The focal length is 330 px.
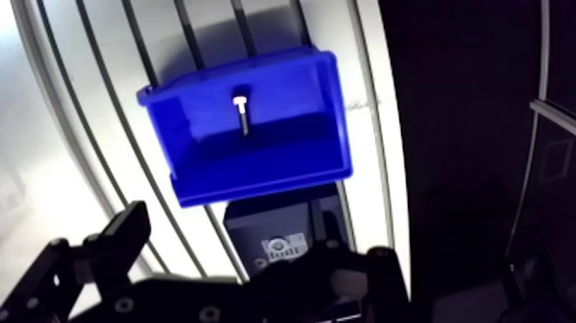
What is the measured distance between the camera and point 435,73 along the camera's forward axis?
4.000 ft

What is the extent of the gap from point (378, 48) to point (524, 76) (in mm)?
1457

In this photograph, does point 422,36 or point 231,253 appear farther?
point 422,36

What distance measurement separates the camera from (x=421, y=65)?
120.4cm

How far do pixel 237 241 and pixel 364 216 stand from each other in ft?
0.497

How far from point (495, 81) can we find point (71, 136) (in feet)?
5.112

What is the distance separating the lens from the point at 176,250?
15.67 inches

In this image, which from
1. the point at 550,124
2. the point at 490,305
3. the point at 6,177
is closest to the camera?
the point at 6,177

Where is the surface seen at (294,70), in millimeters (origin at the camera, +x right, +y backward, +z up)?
(9, -292, 91)

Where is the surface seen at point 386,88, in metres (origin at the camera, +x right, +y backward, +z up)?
(0.099, -0.303, 0.080)

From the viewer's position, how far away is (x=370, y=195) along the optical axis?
362mm

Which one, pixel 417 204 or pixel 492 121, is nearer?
pixel 492 121

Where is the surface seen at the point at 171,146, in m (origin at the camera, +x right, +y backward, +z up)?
(-0.105, -0.293, 0.022)

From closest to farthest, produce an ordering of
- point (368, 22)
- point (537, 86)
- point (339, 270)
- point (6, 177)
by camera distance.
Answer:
point (339, 270)
point (368, 22)
point (6, 177)
point (537, 86)

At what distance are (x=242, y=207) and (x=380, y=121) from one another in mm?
169

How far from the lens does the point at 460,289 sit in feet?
3.625

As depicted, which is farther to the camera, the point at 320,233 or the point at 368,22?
the point at 368,22

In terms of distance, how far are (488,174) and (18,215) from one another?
1835 millimetres

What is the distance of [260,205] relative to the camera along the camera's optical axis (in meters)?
0.340

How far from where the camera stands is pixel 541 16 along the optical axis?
106.8 centimetres

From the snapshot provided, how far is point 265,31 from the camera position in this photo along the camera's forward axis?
278mm

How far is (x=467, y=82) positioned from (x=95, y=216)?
4.687 ft

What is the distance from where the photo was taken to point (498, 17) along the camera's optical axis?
1.092 metres
